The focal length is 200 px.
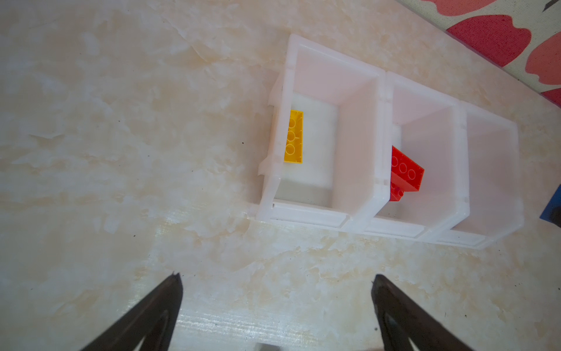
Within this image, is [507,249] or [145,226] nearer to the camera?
[145,226]

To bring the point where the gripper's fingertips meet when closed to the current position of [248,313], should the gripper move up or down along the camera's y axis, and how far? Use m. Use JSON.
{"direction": "down", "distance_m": 0.104}

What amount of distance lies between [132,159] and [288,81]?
0.186 metres

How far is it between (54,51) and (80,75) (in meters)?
0.033

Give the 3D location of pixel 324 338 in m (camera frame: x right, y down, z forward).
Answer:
(0.061, 0.199, 0.252)

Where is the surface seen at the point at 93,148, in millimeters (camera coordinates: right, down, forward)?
(-194, -23, 207)

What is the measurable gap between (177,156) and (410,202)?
1.079 ft

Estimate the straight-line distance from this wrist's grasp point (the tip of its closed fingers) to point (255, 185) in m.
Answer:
0.162

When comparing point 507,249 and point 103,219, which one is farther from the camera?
point 507,249

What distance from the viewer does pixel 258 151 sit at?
0.841ft

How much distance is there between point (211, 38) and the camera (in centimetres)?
25.8

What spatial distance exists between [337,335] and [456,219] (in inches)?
8.07

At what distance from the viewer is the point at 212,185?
0.236 m

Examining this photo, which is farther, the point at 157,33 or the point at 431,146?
the point at 431,146

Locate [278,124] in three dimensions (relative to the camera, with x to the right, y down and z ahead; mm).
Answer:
(1, -42, 186)

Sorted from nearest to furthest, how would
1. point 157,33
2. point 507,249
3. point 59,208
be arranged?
point 59,208, point 157,33, point 507,249

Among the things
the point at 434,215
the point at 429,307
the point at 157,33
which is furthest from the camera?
the point at 429,307

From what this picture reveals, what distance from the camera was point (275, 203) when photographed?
0.668 ft

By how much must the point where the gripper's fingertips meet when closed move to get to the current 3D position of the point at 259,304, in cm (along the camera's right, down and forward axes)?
(-2.0, 9.6, 14.0)

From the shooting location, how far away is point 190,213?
0.740 ft

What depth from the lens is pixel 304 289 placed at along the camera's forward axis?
252 mm

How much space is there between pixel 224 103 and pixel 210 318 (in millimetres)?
236

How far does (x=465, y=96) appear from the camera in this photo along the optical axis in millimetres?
389

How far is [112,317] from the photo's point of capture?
194 millimetres

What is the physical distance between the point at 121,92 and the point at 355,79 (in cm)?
26.9

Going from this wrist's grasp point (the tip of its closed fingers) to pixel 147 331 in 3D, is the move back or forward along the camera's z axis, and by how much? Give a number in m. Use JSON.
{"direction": "back", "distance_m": 0.023}

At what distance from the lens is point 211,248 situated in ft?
0.746
